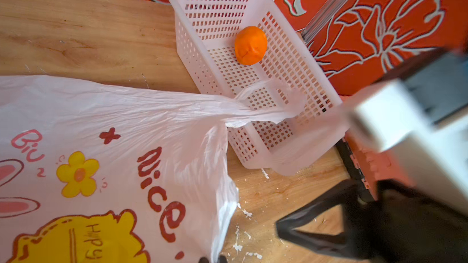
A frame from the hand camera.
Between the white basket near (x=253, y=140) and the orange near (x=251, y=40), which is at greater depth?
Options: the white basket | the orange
the orange
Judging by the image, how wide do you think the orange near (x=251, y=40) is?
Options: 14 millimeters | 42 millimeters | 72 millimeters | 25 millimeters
72 millimeters
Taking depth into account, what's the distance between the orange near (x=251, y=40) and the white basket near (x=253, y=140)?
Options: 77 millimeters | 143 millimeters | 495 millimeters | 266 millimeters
266 millimeters
